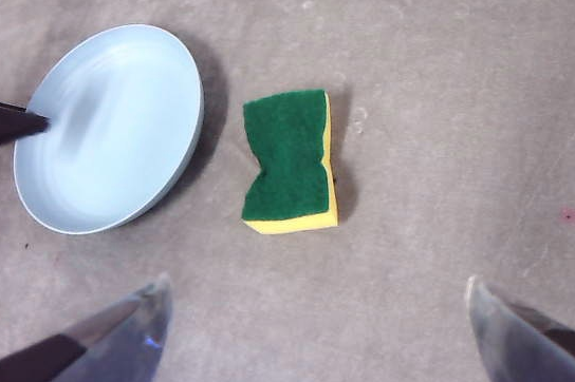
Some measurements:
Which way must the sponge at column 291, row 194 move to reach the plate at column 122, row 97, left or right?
left
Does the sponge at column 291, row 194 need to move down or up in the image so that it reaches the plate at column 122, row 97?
up
